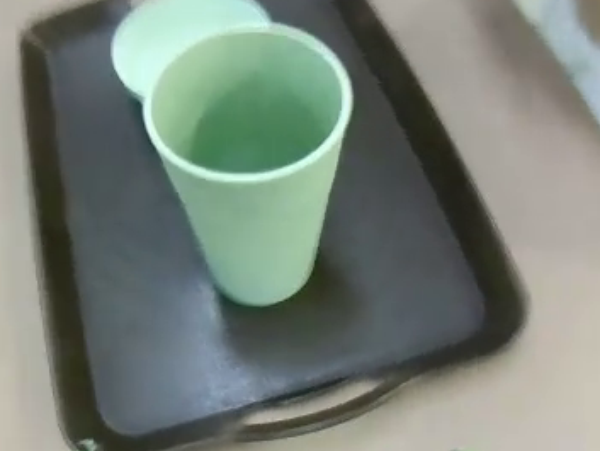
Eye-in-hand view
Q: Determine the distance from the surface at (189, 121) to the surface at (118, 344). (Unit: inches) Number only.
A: 6.0
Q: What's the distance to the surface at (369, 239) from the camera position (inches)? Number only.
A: 16.0
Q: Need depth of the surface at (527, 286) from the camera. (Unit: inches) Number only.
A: 15.4
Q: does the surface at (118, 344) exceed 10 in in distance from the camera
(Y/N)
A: Y.
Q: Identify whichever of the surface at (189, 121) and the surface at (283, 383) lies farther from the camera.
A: surface at (283, 383)
